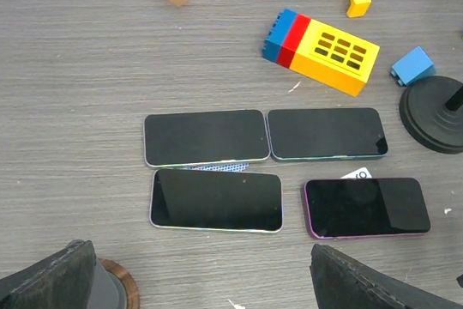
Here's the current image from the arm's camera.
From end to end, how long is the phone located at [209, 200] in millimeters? 145 millimeters
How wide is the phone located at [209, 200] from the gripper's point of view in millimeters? 68 millimeters
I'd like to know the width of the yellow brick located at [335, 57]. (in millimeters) 95 millimeters
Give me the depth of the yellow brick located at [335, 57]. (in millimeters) 465 millimeters
